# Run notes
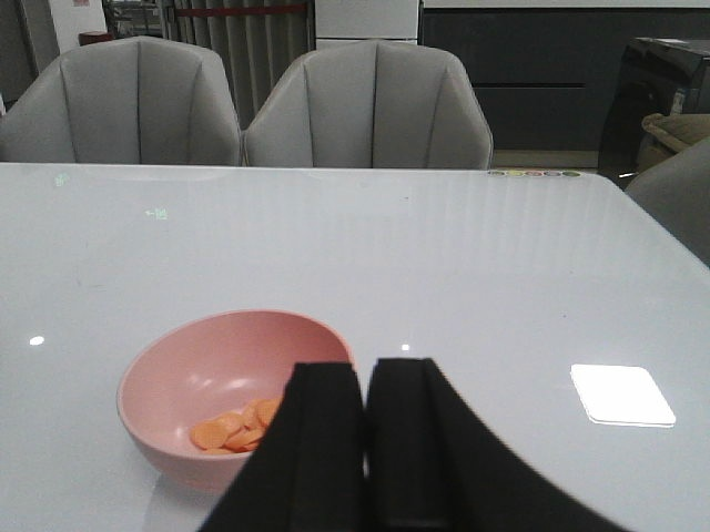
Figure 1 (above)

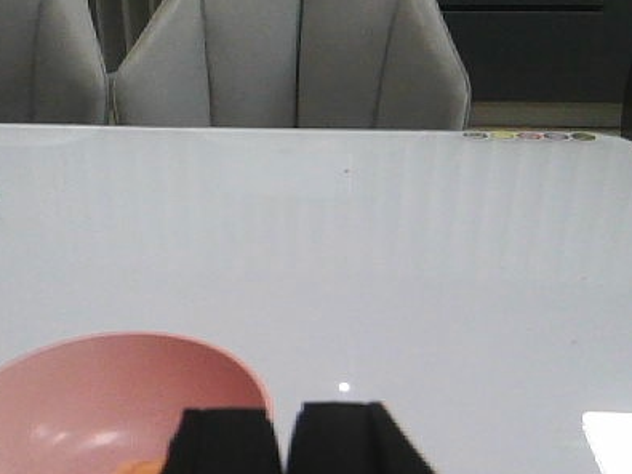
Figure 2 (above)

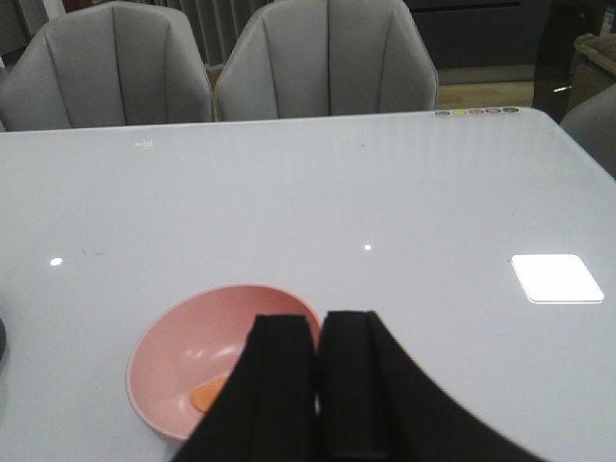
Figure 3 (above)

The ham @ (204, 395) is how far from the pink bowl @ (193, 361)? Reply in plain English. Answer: The distance from the pink bowl @ (193, 361) to the ham @ (204, 395) is 3.0 cm.
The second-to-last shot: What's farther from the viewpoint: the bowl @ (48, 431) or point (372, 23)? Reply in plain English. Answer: Of the bowl @ (48, 431) and point (372, 23), the one with the larger depth is point (372, 23).
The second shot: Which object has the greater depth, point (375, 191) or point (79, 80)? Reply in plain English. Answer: Comparing point (375, 191) with point (79, 80), the object at greater depth is point (79, 80).
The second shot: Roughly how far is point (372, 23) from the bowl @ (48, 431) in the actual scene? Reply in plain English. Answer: The straight-line distance between point (372, 23) and the bowl @ (48, 431) is 86.5 cm.
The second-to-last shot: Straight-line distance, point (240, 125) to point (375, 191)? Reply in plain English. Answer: Point (240, 125) and point (375, 191) sit about 48.6 cm from each other.
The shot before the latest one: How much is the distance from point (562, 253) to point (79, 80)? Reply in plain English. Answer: In the real scene, point (562, 253) and point (79, 80) are separated by 71.6 cm, point to point.
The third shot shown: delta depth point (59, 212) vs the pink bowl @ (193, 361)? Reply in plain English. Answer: Point (59, 212) is farther from the camera than the pink bowl @ (193, 361) by 26.1 cm.
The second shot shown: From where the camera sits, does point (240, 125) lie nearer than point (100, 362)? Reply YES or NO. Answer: NO
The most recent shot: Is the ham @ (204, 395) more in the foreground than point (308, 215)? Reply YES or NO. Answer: YES
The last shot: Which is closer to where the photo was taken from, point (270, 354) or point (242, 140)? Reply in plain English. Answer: Of point (270, 354) and point (242, 140), the camera is closer to point (270, 354).
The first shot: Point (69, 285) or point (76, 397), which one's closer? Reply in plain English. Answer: Of point (76, 397) and point (69, 285), the camera is closer to point (76, 397).
